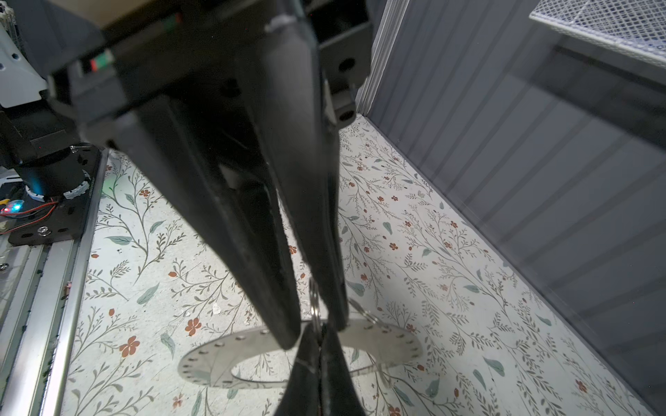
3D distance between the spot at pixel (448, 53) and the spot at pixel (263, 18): 0.701 metres
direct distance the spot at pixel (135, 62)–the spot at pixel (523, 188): 0.641 metres
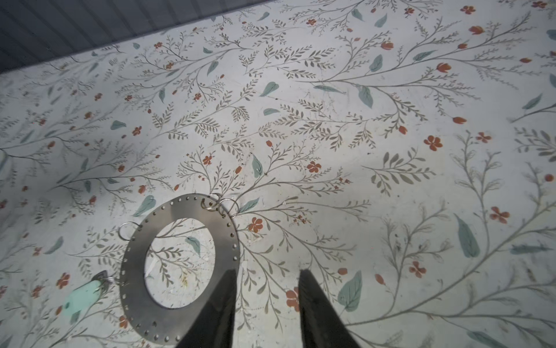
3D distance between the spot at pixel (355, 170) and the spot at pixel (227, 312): 0.190 metres
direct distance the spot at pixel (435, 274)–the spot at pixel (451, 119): 0.156 metres
